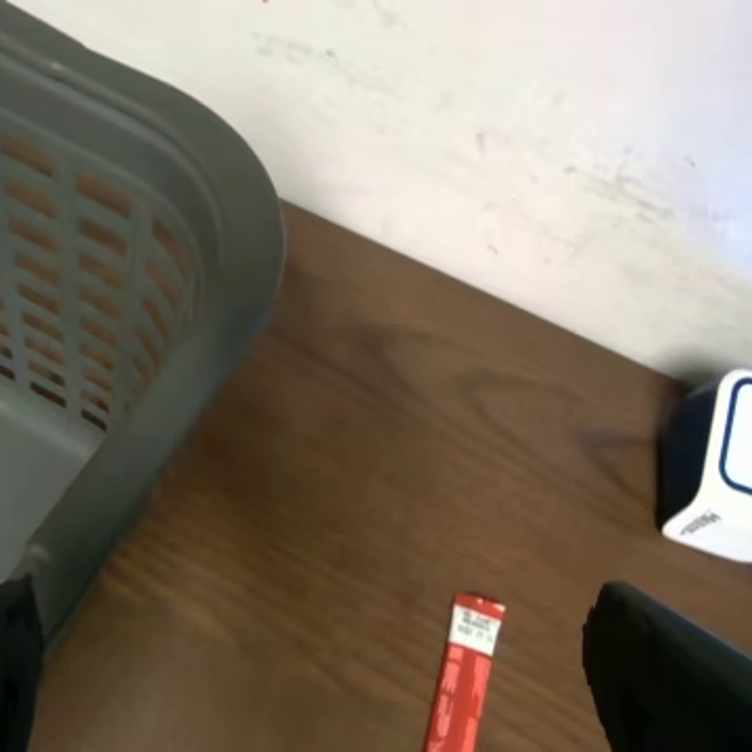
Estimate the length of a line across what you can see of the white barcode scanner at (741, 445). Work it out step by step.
Actual size ≈ 14.0 cm
Endpoints: (726, 557), (751, 373)
Size in pixels = √((751 − 726)² + (557 − 373)²) = 186 px
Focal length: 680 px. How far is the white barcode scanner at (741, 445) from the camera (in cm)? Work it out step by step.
Distance = focal length × actual size / size in pixels = 680 × 14.0 / 186 = 51.2 cm
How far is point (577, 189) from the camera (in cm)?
49.5
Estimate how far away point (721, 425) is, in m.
0.489
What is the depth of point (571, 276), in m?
0.559
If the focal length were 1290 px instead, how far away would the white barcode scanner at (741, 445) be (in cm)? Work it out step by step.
Distance = focal length × actual size / size in pixels = 1290 × 14.0 / 186 = 97.1 cm
